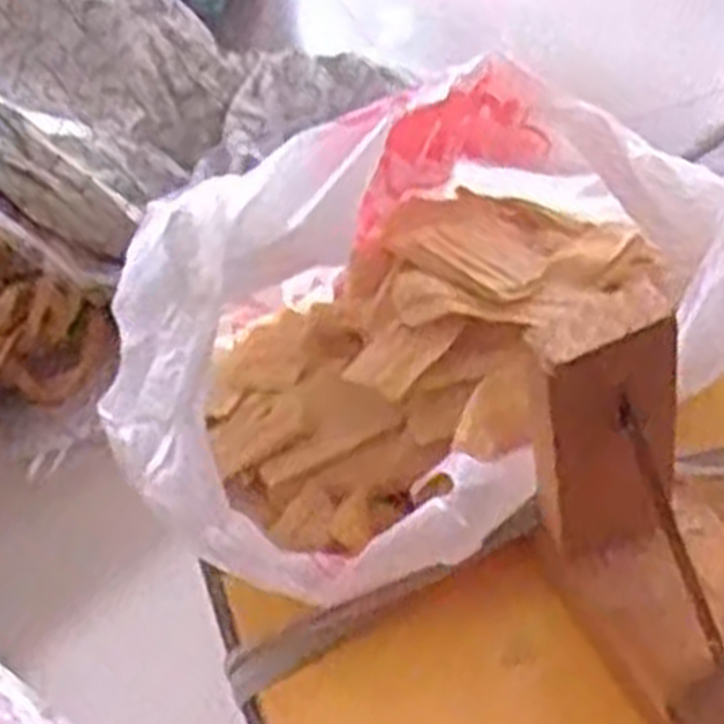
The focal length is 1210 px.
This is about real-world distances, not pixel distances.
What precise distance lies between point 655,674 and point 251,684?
14.4 cm

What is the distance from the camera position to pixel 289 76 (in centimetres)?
131.0

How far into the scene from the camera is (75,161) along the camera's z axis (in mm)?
1082

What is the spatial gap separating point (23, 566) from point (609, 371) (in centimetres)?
84.6

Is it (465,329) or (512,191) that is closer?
(465,329)

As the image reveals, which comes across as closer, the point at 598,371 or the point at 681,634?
the point at 598,371

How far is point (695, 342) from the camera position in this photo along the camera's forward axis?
429mm

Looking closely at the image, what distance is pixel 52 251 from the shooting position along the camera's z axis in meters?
1.053

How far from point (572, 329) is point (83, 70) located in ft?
2.957

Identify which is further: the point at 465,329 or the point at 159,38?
the point at 159,38

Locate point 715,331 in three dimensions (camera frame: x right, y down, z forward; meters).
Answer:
(0.126, -0.011, 0.427)

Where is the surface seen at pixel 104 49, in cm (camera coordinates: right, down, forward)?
(-23.5, -28.6, 115.5)

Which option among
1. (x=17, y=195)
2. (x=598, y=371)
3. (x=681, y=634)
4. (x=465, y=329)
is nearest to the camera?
(x=598, y=371)

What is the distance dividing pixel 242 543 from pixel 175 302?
0.081m

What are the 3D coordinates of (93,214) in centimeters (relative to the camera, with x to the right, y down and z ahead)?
(-22.9, -12.5, 106.7)

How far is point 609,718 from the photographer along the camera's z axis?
40.1cm

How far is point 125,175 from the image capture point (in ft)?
3.701

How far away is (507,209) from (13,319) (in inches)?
25.79

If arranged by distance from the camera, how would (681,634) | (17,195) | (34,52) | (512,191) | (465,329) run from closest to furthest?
(681,634), (465,329), (512,191), (17,195), (34,52)

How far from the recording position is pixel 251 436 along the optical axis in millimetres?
469

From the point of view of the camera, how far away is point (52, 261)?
1.052 meters

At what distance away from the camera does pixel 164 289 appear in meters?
0.400

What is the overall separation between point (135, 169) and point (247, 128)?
0.478 feet
